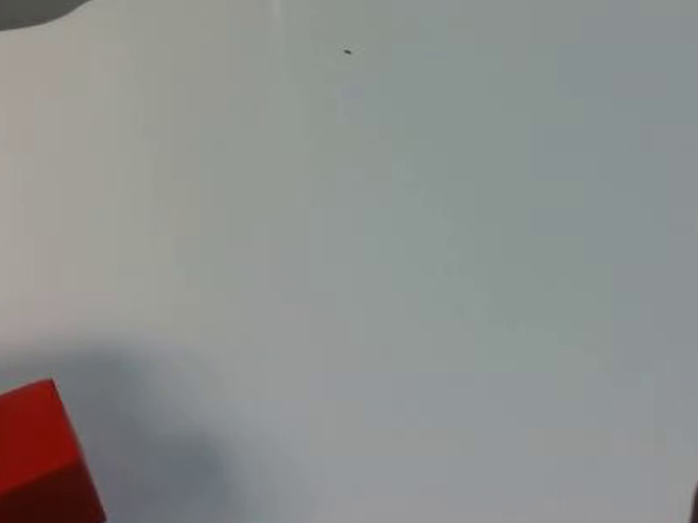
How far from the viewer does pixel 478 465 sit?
1.535ft

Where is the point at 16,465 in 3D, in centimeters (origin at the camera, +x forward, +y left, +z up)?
(42.2, 13.2, -8.1)

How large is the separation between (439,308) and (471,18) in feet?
0.909

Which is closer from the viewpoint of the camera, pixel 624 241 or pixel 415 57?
pixel 624 241

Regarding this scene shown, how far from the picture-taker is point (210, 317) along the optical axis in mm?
541

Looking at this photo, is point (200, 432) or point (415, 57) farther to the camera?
point (415, 57)

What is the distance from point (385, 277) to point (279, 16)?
27.1 centimetres

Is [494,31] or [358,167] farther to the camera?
[494,31]

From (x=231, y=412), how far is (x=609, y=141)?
0.285 m

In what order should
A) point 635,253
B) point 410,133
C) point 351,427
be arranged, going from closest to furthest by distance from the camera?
point 351,427, point 635,253, point 410,133

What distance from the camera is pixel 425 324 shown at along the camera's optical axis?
529mm

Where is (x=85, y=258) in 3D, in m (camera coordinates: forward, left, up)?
(0.577, 0.145, 0.001)

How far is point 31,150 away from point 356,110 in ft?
0.660

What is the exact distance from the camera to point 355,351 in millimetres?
519

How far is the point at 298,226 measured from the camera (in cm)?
58.7

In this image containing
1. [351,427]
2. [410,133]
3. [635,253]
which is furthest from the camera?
[410,133]

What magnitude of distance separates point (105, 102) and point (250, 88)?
0.305 ft

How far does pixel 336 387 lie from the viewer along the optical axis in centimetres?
50.4

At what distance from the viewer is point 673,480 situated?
18.01 inches

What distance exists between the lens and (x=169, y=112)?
66.9 cm

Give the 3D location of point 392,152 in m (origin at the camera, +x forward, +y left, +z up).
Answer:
(0.629, -0.026, 0.066)

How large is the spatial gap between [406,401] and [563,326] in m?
0.092

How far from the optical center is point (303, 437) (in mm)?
484
